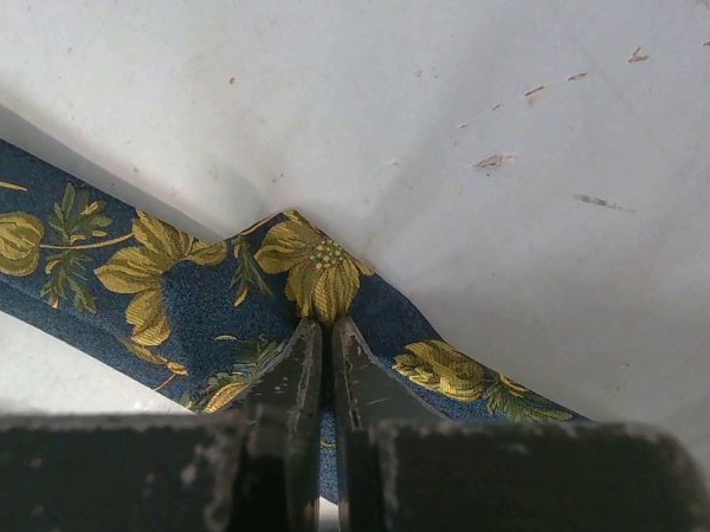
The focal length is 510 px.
Please report the distance between the lens and the point at column 346, row 257. [centimetres] Round it. Answer in JSON.
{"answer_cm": 14}

How far into the scene is the point at column 514, row 218, counting from the camera, in centimetres? Round it. Answer in JSON.
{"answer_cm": 15}

Quick one: the point at column 163, row 95 nearer the lens than the point at column 681, row 377? Answer in JSON.
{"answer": true}

Estimate how far from the lens the point at column 620, row 84 is. [centimetres] Round it. Answer in JSON.
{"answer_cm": 14}

